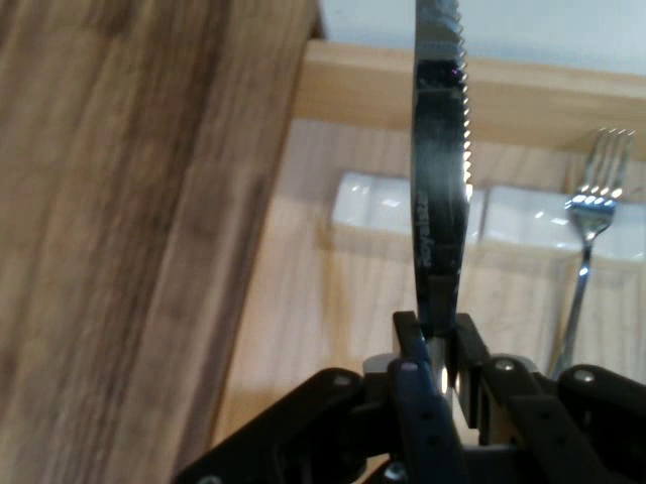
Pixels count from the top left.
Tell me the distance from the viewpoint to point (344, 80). 16.3 in
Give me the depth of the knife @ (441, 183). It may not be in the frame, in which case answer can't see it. 5.9 in
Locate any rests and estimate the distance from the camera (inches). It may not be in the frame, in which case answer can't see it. (380, 207), 17.3 in
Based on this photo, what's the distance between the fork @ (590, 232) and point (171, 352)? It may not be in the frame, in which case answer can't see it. 11.0 in
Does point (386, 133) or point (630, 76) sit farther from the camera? Point (386, 133)
